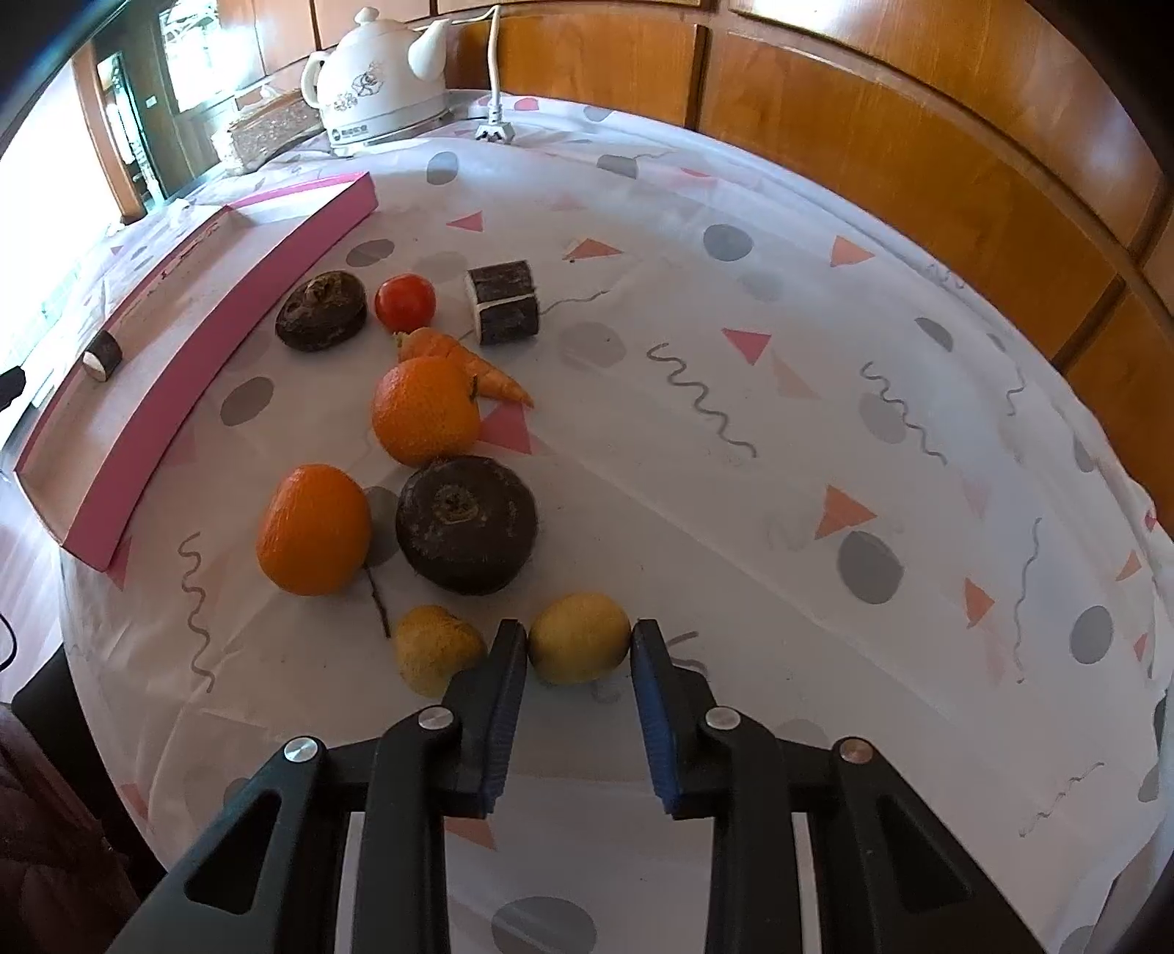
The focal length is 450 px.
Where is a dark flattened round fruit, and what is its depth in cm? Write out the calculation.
Location: (467, 523)
Edge pixels: (398, 504), (534, 543)
Size in the image = sqrt((534 - 398)**2 + (543 - 504)**2) = 141 px
Actual size ~ 4.3 cm
Distance = focal length * actual size / size in the image = 450 * 4.3 / 141 = 13.7 cm
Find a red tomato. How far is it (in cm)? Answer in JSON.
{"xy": [406, 301], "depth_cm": 17.3}
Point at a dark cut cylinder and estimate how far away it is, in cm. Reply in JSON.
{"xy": [505, 301], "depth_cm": 16.2}
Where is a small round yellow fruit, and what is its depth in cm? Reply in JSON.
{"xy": [579, 637], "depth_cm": 11.1}
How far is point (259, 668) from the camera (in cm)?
11.8
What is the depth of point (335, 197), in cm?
20.3
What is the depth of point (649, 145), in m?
0.289
